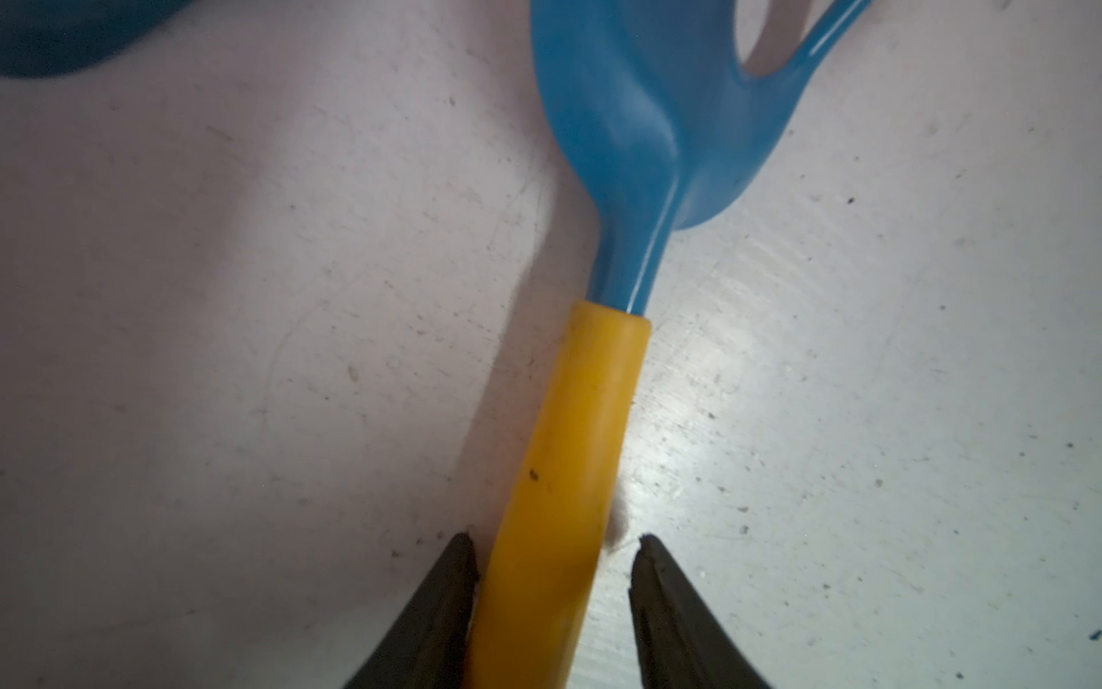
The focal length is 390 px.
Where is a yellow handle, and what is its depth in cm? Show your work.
Location: (530, 613)
Edge pixels: (512, 491), (608, 516)
Apparent size = sqrt((608 - 512)**2 + (516 - 491)**2) = 99 px
Physical size ~ 2.1 cm
Depth = focal length * physical size / apparent size = 390 * 2.1 / 99 = 8.3 cm
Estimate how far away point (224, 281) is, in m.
0.078
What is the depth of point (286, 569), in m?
0.090
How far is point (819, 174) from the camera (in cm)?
9.4
